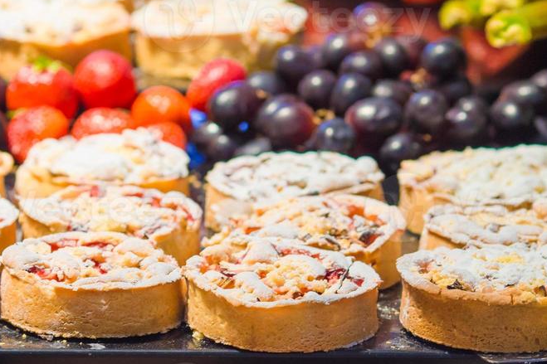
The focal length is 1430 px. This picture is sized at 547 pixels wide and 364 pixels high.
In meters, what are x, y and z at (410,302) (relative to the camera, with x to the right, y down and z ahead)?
(0.24, 0.21, 2.46)

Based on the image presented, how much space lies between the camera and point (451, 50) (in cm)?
337

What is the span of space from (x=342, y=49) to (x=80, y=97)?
0.64 m

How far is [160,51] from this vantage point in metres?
3.60

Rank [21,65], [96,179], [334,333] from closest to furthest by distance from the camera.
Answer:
[334,333], [96,179], [21,65]

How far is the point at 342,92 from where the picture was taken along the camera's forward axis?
3.31 m

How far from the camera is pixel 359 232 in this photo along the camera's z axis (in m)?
2.69

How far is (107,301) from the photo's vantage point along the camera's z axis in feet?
7.81

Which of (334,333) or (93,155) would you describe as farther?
(93,155)

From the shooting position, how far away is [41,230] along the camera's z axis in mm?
2742

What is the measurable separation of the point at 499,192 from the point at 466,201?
0.07m

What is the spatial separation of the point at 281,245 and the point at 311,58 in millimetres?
948

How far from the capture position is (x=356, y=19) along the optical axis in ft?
12.2

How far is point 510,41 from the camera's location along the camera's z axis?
3.28 meters

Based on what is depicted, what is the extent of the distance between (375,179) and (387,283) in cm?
33

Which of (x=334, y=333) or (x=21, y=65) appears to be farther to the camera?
(x=21, y=65)

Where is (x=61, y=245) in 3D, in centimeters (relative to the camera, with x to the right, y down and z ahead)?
(-39, 12, 257)

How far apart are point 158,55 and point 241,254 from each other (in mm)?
1170

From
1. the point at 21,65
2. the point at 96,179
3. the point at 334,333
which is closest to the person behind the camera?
the point at 334,333

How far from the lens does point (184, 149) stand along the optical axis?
3311mm

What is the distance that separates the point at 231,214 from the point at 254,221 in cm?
15

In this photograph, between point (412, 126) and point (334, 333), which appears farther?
point (412, 126)

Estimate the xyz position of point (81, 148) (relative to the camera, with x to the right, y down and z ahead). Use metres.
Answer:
(-0.41, -0.07, 3.05)
